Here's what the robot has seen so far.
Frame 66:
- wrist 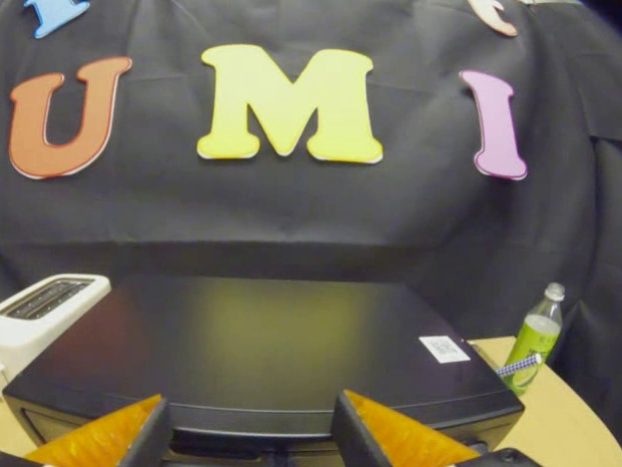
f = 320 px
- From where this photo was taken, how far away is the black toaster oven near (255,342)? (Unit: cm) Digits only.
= 20.9
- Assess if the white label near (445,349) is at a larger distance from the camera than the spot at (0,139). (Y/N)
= N.
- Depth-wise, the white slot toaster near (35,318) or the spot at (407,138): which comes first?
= white slot toaster near (35,318)
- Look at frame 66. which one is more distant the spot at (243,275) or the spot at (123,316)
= spot at (243,275)
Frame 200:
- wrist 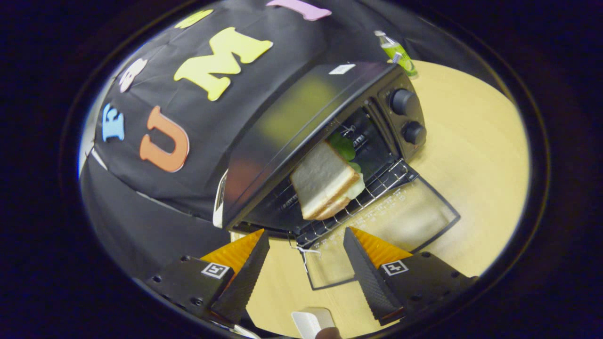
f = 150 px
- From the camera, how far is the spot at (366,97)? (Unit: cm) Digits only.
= 12.2
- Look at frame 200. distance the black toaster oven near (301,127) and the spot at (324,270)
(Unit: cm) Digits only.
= 28.8
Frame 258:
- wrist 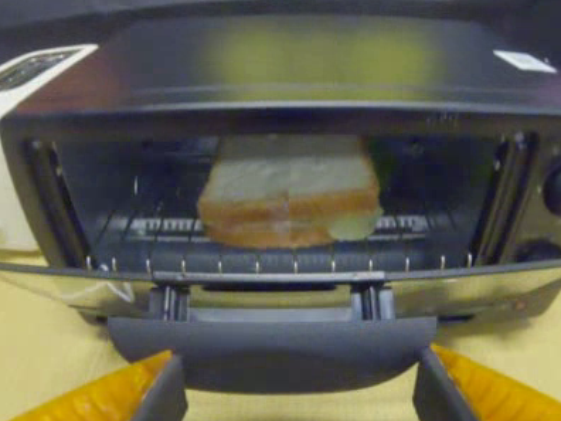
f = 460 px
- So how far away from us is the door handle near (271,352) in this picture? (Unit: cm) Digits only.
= 15.2
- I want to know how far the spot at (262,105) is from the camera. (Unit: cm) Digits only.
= 19.3
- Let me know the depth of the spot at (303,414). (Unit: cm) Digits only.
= 25.1
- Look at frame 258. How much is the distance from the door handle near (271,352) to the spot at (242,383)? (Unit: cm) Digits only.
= 2.5
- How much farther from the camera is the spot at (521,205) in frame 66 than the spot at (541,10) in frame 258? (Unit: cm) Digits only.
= 9.4
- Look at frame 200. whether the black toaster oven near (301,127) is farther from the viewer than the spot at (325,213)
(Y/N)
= N.
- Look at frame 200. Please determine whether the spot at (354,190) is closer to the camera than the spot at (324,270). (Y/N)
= Y.
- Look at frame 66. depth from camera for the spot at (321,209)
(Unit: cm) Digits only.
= 58.5
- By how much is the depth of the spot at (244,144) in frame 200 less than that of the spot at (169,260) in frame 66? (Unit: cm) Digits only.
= 23.4
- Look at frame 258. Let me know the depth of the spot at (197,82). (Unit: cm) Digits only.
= 22.0
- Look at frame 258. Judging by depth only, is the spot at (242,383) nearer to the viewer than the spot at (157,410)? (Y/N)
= N.
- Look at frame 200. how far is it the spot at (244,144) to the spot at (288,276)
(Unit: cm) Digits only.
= 36.0
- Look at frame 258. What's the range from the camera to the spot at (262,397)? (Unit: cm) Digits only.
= 26.4
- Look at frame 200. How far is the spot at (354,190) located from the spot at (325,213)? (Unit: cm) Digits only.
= 5.5
